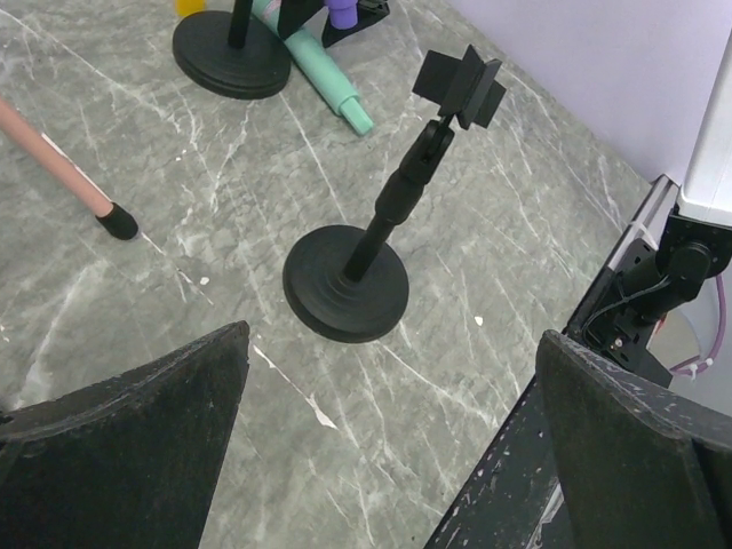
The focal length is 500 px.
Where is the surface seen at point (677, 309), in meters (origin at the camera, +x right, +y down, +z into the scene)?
(0.381, 0.043, 0.568)

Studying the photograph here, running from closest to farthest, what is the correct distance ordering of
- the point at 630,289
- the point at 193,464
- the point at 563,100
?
the point at 193,464 → the point at 630,289 → the point at 563,100

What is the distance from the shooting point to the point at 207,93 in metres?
0.492

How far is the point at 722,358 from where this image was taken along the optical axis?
0.549 m

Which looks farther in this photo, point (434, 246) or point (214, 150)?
point (434, 246)

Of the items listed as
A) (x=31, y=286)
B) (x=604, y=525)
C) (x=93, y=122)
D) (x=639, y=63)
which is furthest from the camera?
(x=639, y=63)

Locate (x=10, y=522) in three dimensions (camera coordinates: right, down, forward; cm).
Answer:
(-4.5, 3.1, 6.6)

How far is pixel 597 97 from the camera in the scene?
71.9 cm

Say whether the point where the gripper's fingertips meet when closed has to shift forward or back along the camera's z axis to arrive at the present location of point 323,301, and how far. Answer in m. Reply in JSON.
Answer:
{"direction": "forward", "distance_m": 0.253}

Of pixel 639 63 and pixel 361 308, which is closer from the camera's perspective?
pixel 361 308

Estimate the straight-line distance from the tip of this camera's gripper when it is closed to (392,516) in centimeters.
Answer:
25.3

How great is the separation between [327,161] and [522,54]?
0.449 meters

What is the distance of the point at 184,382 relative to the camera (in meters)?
0.111

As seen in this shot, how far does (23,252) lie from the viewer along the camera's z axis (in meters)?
0.362

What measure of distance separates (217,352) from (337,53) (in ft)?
1.786

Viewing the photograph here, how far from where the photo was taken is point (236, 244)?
0.420 meters

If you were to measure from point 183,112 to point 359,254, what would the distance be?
224 mm

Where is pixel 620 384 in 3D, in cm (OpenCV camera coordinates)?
(5.1, 2.2, 9.3)

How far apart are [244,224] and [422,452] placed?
0.782 feet

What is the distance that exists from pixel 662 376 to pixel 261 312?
16.52 inches

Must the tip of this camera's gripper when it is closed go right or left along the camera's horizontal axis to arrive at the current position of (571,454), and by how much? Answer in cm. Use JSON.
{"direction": "right", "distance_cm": 4.0}

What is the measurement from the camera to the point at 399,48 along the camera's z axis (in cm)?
64.4

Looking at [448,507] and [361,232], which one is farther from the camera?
[361,232]

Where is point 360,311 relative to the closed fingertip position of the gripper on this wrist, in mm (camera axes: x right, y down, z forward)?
(-11, 12, 263)

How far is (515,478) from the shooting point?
392 mm

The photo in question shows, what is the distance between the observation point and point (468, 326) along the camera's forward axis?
0.456 m

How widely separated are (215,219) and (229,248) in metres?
0.030
